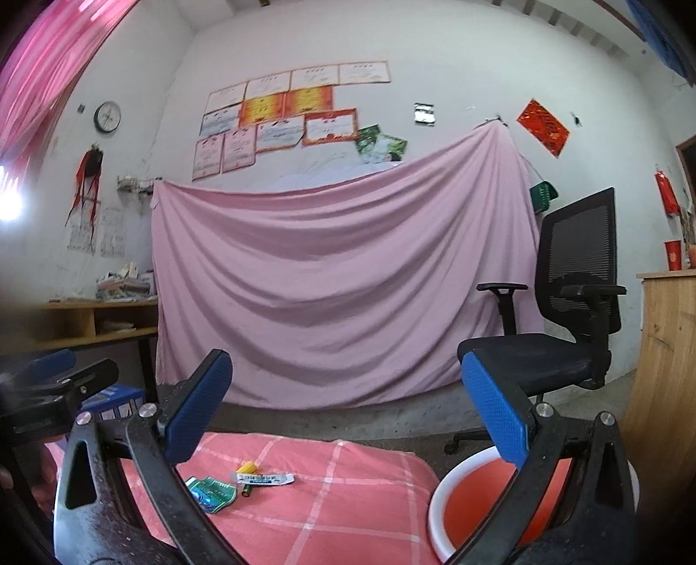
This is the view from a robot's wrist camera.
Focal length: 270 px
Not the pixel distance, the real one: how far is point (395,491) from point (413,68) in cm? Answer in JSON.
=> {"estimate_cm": 177.1}
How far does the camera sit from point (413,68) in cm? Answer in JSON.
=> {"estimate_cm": 116.4}
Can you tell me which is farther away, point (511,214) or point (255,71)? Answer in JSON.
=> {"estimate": "point (255,71)"}
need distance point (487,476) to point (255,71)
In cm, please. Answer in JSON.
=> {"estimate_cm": 206.3}
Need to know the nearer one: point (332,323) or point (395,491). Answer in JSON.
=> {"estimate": "point (395,491)"}
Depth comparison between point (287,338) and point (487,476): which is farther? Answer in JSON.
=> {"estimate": "point (287,338)"}
